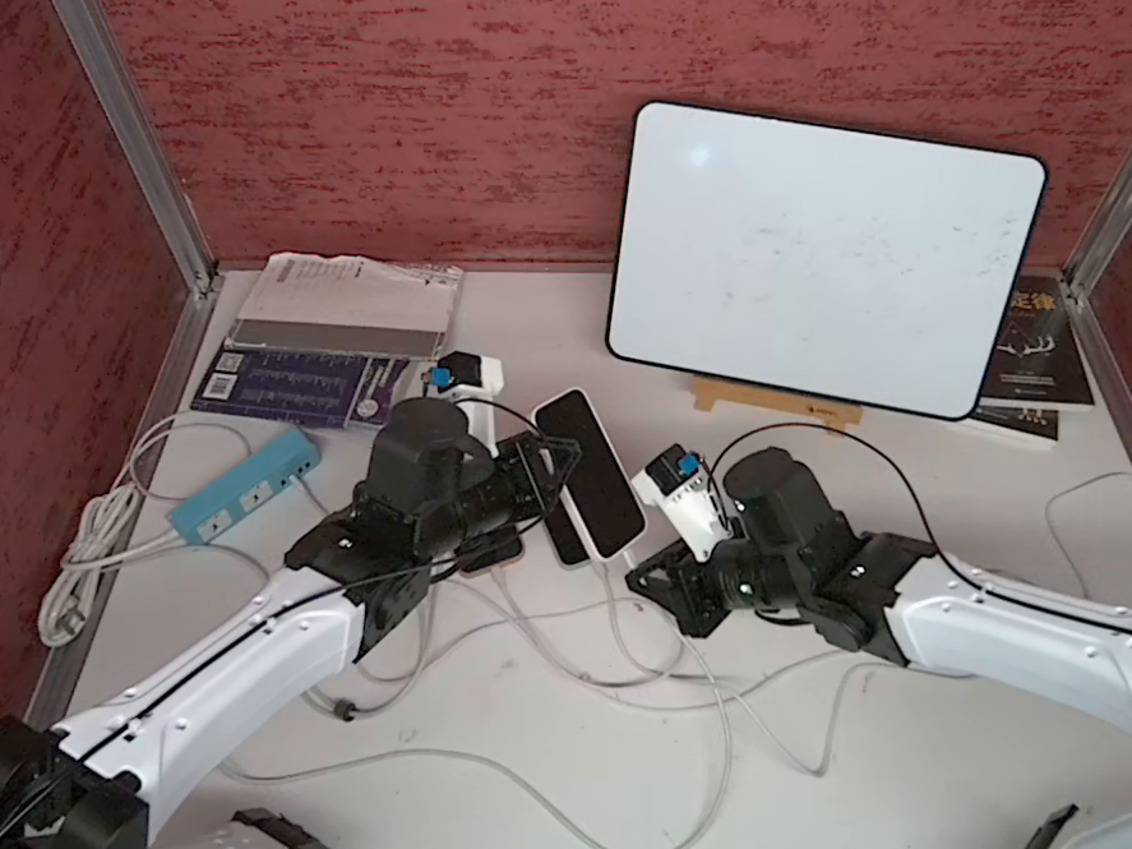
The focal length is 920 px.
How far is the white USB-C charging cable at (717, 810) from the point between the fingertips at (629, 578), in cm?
20.8
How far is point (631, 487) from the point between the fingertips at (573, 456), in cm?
6.3
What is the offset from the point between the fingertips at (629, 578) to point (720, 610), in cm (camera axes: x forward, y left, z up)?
-7.3, -7.3, -0.9
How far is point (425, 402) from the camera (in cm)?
66.9
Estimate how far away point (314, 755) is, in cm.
84.3
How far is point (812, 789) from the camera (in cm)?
82.5
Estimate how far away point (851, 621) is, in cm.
63.1
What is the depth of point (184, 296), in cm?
126.1
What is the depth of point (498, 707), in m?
0.881
